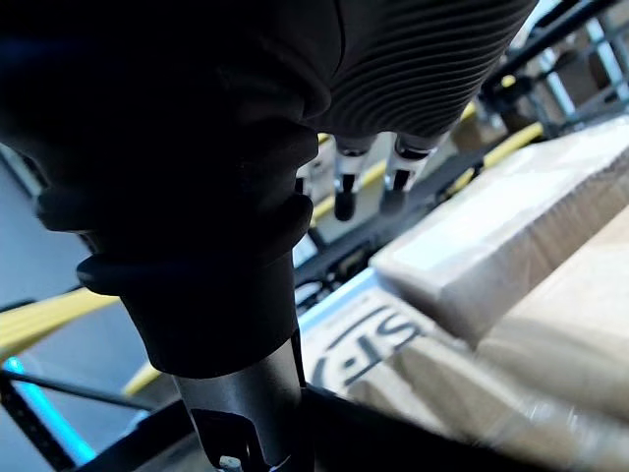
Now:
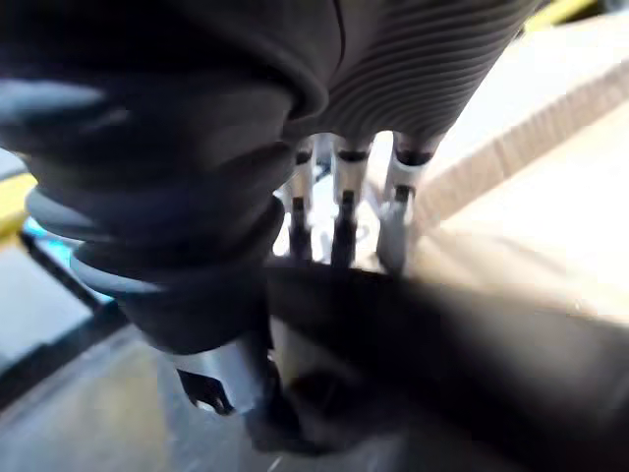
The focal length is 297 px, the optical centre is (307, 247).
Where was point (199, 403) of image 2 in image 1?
on the gripper
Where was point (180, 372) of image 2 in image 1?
on the gripper
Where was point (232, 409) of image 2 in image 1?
on the gripper
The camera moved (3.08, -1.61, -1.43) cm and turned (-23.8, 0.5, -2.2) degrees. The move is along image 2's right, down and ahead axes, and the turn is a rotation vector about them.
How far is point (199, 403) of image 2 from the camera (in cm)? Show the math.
In image 1: it moves with the camera, so can't triangulate
Depth by eye ≈ 9.3 cm
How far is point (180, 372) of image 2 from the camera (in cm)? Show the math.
In image 1: it moves with the camera, so can't triangulate
Depth by eye ≈ 8.5 cm
